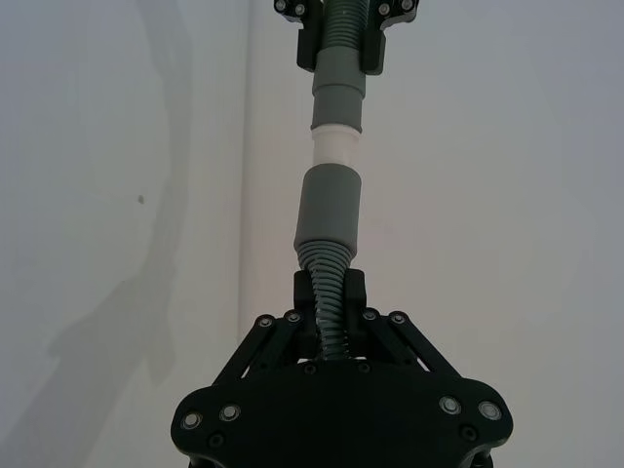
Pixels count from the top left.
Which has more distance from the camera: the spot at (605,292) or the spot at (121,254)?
The spot at (605,292)
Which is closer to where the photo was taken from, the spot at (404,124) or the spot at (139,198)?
The spot at (139,198)
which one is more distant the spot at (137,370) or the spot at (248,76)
The spot at (248,76)
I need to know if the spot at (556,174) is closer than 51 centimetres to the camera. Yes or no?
Yes
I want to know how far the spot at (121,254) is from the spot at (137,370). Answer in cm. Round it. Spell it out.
Seven centimetres
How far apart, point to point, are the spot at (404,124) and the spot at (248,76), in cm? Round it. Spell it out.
Nineteen centimetres
